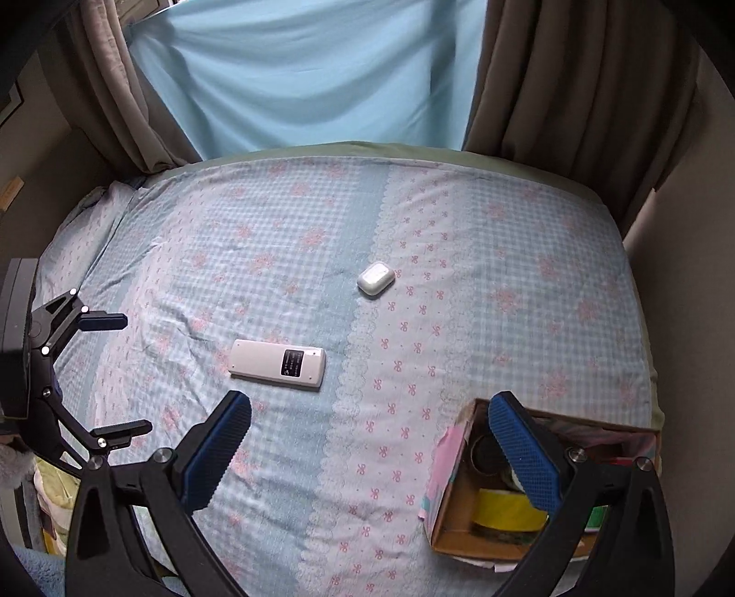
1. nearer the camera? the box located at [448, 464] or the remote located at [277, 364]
the box
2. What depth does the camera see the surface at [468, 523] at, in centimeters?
27.7 cm
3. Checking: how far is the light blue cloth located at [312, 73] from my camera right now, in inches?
25.3 in
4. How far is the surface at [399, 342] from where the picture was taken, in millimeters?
412 mm
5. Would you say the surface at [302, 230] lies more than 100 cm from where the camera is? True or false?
false
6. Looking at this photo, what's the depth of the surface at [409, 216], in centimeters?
51.8 cm
